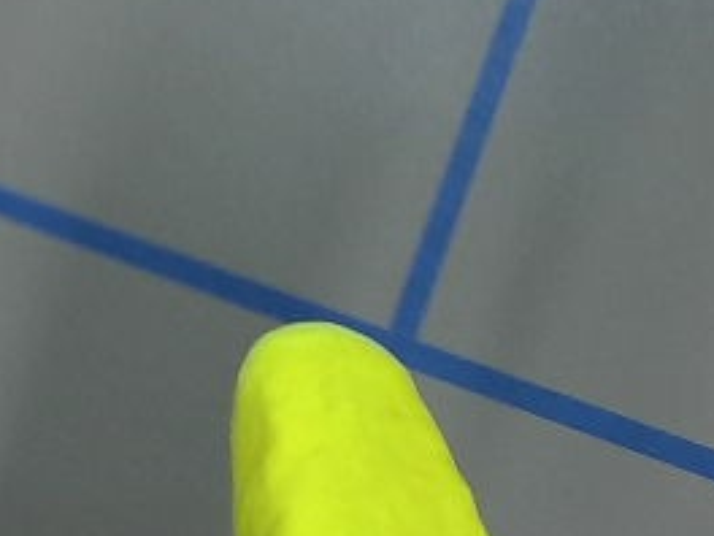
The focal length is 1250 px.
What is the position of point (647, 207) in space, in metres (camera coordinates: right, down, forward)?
(0.105, -0.022, 0.458)

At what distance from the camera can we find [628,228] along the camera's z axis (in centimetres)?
45.7

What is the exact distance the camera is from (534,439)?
446 mm

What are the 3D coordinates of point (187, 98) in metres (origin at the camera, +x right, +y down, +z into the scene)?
(-0.064, -0.064, 0.466)

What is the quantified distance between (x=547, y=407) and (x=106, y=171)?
0.598ft

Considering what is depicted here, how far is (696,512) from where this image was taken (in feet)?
1.454

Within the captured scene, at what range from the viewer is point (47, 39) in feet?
1.540

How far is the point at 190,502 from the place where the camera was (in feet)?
1.459

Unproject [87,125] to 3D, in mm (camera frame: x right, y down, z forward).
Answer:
(-101, -53, 464)

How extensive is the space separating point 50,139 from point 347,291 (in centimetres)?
12.6

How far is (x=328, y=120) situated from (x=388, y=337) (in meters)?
0.084

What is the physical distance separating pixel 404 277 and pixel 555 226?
0.058 meters

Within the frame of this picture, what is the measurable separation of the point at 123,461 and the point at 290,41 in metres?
0.167

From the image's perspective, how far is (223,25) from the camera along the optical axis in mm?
470

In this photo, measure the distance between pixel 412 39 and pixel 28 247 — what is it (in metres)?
0.163

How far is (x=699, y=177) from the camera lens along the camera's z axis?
459mm

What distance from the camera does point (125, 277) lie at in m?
0.455

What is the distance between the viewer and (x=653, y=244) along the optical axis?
0.456 m
